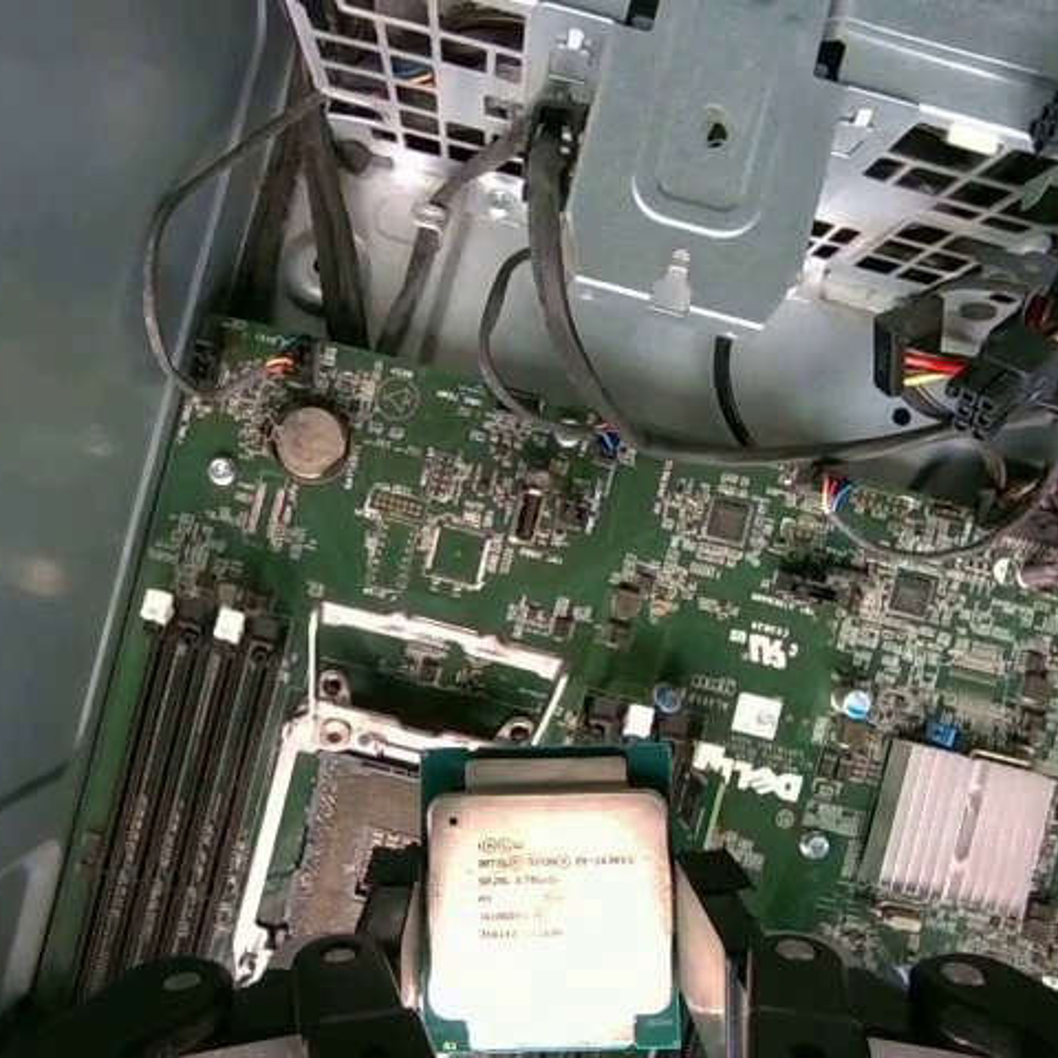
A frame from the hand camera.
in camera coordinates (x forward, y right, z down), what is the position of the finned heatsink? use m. (0.246, 0.132, 0.080)
